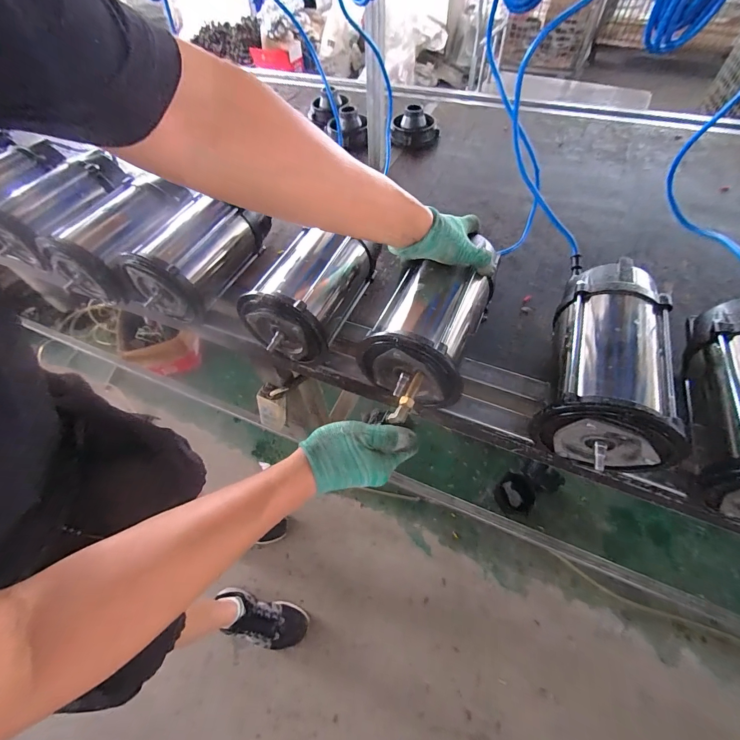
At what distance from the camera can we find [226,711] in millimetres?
932

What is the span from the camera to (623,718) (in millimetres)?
899

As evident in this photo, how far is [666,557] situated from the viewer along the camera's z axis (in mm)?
1080

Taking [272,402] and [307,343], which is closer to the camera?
[307,343]

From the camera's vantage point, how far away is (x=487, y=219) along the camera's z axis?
73.9 cm

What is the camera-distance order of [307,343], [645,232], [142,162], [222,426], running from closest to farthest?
[142,162] < [307,343] < [645,232] < [222,426]

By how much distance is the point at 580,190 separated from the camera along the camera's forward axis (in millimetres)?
767

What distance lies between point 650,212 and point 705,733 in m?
1.315

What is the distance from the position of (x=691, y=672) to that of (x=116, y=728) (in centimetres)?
157.2

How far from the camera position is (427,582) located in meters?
1.079

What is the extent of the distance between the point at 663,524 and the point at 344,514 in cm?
106.8

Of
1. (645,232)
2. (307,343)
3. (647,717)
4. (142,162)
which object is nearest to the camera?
(142,162)

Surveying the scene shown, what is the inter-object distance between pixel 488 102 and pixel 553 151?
12.56 inches

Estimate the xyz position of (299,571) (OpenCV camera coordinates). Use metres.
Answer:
(-0.225, 0.639, 1.081)

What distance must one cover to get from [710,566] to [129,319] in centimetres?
242.7

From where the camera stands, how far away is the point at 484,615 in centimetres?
103.0

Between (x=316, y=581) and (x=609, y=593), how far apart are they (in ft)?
2.916

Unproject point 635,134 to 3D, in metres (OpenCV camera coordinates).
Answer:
(0.690, -0.613, 0.885)

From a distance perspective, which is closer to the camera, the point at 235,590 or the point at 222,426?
the point at 235,590

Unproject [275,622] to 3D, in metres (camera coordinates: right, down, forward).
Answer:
(-0.262, 0.703, 0.947)

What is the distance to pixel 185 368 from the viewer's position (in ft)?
4.822

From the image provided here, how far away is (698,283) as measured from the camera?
1.951 feet

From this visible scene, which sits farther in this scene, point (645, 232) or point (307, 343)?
point (645, 232)
